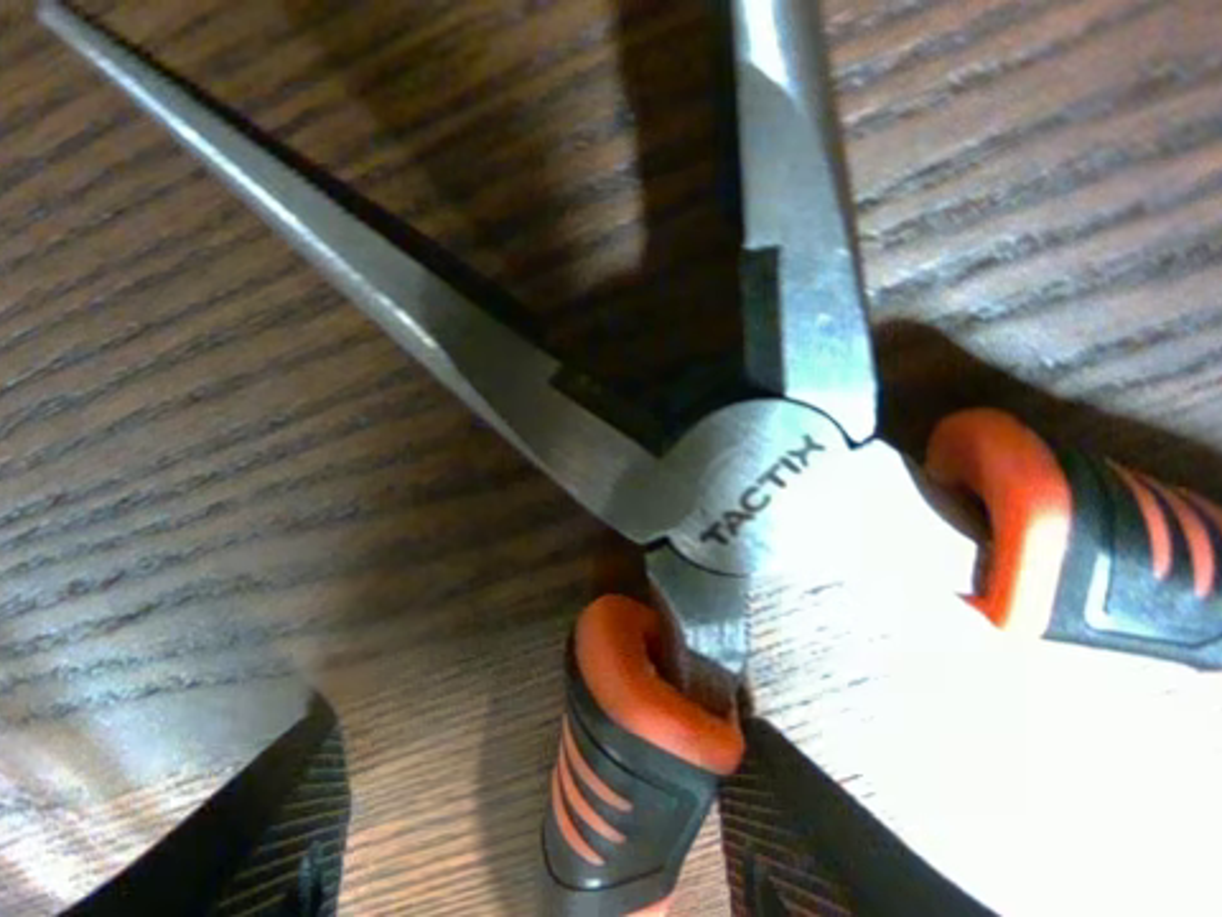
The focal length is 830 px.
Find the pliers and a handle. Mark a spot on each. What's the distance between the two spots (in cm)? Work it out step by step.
Pliers: pixel (759, 497), depth ~ 6.5 cm
Handle: pixel (647, 755), depth ~ 7.4 cm
Offset across the image ~ 2.5 cm
Depth offset = 7.4 - 6.5 = 0.9 cm
Total distance = sqrt(offset across the image**2 + depth offset**2) = sqrt(2.5**2 + 0.9**2) = 2.7 cm
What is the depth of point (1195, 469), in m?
0.081
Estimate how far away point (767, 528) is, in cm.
6.7
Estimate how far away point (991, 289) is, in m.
0.072
